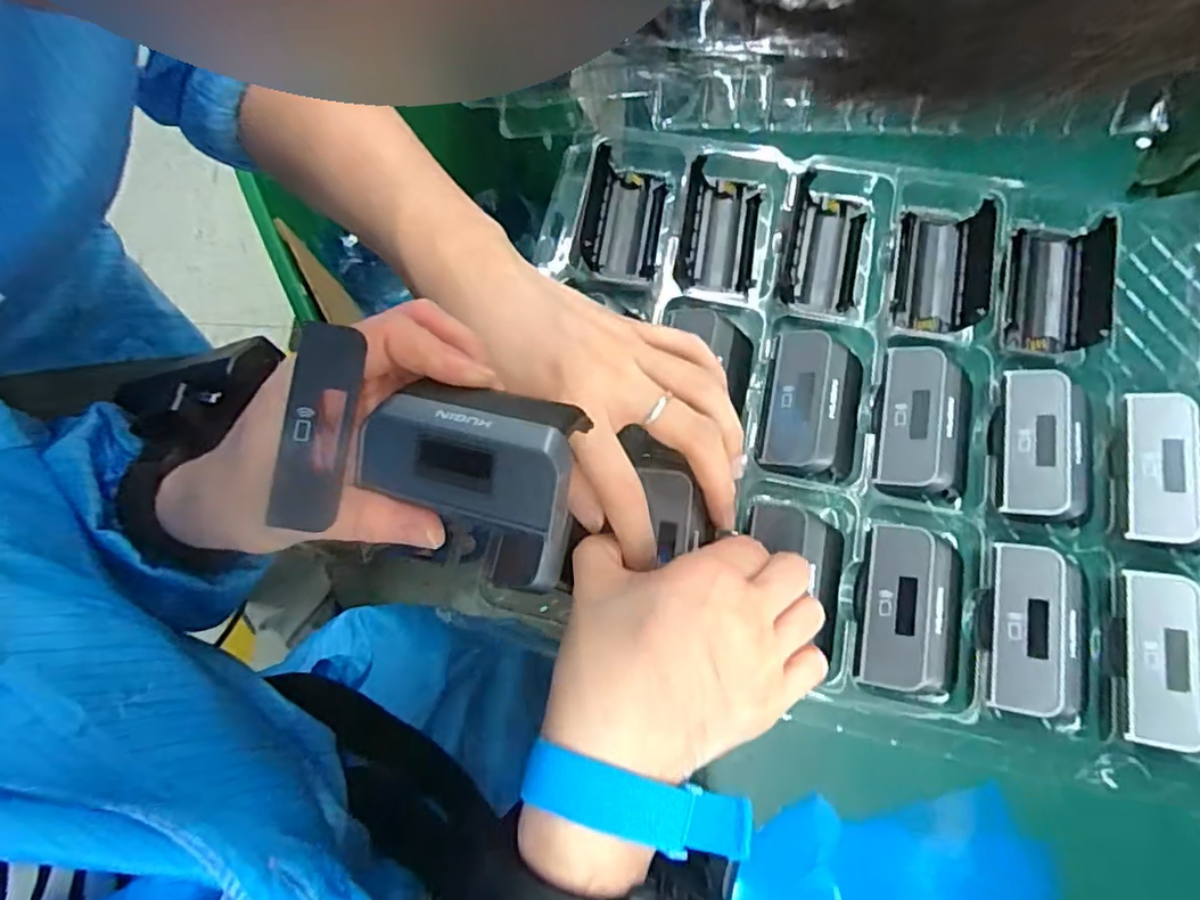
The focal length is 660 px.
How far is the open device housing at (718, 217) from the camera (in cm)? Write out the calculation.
Endpoints: (709, 155), (693, 289)
Real size ≈ 7.5 cm
Size in the image = √((709 − 693)² + (289 − 155)²) = 135 px
Distance from the camera = focal length × real size ÷ size in the image = 660 × 7.5 ÷ 135 = 36.7 cm
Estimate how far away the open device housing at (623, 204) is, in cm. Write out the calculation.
Endpoints: (610, 145), (590, 271)
Real size ≈ 7.2 cm
Size in the image = √((610 − 590)² + (271 − 145)²) = 128 px
Distance from the camera = focal length × real size ÷ size in the image = 660 × 7.2 ÷ 128 = 37.1 cm
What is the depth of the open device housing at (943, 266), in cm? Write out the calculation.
Endpoints: (941, 217), (941, 334)
Real size ≈ 6.2 cm
Size in the image = 334 − 217 = 117 px
Distance from the camera = focal length × real size ÷ size in the image = 660 × 6.2 ÷ 117 = 35.0 cm
